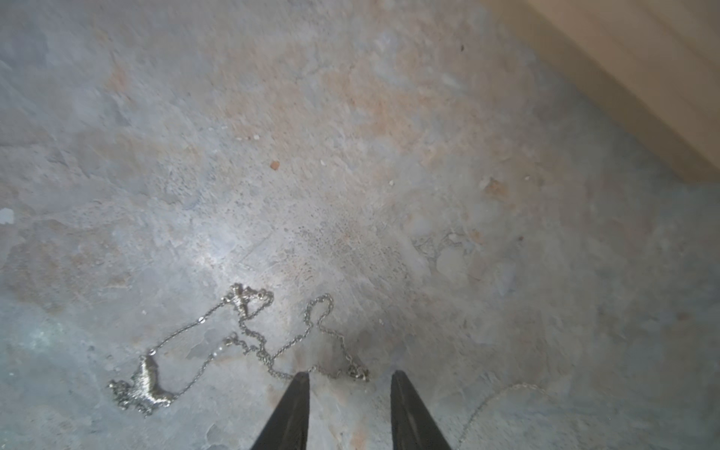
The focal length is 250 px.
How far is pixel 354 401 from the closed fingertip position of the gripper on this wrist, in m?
0.026

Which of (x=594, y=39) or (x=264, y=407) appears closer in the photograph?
(x=594, y=39)

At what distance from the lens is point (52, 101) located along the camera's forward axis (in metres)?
0.104

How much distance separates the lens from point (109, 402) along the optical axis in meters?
0.117

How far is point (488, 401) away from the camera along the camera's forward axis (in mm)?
113

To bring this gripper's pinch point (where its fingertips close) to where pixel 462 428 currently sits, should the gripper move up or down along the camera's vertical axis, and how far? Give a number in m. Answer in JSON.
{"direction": "down", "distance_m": 0.030}

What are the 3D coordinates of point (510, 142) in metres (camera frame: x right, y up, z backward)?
(0.065, 0.036, -0.100)

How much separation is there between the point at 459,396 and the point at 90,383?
169 mm

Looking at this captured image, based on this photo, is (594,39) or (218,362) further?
(218,362)

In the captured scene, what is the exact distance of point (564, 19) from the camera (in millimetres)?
84

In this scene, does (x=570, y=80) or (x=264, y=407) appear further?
(x=264, y=407)

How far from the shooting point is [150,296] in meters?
0.111

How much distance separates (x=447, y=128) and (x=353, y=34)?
5.0 cm

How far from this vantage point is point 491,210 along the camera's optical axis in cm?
10.4

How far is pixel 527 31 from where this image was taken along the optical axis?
8.9 cm

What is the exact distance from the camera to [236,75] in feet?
0.329

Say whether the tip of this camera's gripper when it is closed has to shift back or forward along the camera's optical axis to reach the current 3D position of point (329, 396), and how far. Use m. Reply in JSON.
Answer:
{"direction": "forward", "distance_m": 0.019}

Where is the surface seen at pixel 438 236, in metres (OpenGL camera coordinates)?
(0.037, 0.001, -0.105)

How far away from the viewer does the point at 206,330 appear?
0.112 meters

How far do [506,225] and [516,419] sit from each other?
0.082m

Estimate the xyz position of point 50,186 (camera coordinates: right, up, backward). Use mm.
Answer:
(-127, 21, -107)

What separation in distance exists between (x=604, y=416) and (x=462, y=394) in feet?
0.210

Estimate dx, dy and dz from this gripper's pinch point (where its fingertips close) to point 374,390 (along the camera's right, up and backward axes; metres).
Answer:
(0.011, -0.013, -0.018)

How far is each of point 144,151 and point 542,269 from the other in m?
0.172

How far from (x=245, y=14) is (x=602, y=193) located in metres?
0.156
